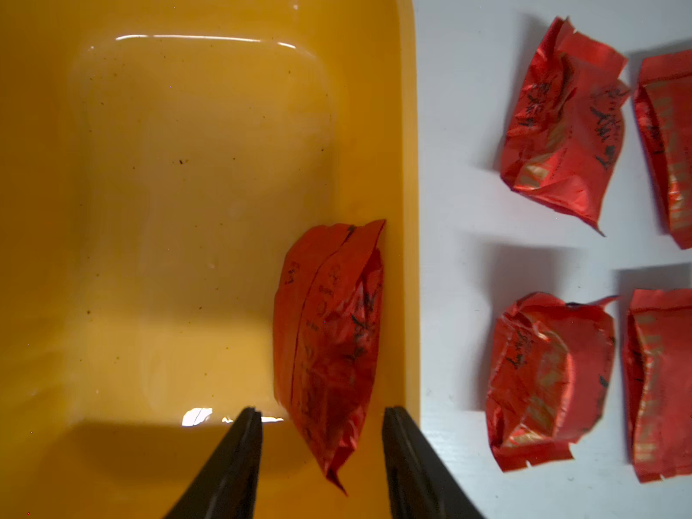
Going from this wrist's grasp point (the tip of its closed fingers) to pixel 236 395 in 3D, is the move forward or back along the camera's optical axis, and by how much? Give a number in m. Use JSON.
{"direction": "forward", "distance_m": 0.052}

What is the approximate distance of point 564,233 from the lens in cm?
18.1

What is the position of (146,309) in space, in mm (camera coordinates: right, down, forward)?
(-102, 24, 141)

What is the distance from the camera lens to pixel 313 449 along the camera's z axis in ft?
0.354

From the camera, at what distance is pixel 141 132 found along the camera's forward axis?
14.0cm

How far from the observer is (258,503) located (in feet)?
0.459

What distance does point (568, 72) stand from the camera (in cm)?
16.0

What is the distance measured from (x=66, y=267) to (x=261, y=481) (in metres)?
0.138

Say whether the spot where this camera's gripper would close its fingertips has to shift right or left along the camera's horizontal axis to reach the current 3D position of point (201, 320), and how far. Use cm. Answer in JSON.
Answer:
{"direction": "left", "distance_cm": 6.8}

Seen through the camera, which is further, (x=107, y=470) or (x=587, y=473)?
(x=587, y=473)

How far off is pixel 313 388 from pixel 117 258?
11.8 cm

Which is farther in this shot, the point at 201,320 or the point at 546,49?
the point at 546,49

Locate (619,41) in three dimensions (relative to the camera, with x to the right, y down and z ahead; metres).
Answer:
(0.166, -0.125, 0.188)

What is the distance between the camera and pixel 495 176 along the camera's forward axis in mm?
174

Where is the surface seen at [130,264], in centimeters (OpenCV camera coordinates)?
(-11.0, 0.2, 14.0)

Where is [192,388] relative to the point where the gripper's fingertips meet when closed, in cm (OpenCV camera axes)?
(-7.2, 1.3, 4.9)

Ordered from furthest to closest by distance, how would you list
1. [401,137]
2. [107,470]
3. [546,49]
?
[546,49], [107,470], [401,137]

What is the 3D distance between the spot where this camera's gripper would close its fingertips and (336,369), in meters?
0.015

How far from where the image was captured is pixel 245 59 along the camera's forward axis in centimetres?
14.6

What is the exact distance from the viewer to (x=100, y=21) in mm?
127

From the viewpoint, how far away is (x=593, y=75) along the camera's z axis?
0.541 ft

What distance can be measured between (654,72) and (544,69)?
7.4 centimetres

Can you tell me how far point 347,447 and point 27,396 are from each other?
0.139 metres

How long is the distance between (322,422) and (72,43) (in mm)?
191

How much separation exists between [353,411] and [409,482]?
33 mm

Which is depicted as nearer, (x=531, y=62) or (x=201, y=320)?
(x=201, y=320)

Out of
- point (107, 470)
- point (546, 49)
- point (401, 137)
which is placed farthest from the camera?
point (546, 49)
